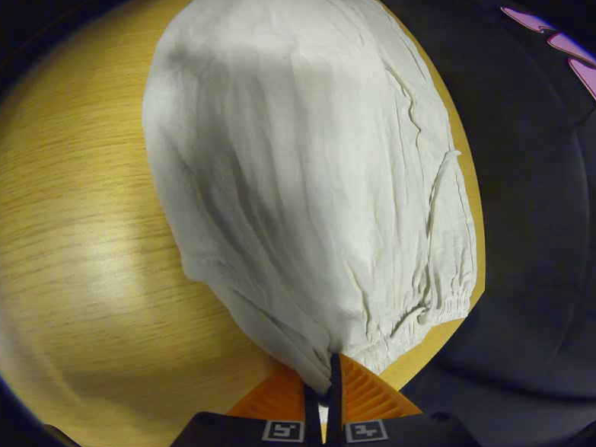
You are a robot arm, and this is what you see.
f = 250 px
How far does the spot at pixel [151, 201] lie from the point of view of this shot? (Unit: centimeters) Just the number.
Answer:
9.5
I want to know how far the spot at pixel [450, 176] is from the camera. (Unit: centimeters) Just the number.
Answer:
24.7
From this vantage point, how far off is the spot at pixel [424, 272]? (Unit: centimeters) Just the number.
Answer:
19.7
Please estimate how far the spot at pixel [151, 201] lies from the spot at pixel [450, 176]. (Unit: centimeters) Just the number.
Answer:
29.5
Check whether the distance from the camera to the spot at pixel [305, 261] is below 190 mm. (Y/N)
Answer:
Y.
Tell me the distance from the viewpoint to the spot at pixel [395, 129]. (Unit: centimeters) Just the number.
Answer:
19.0
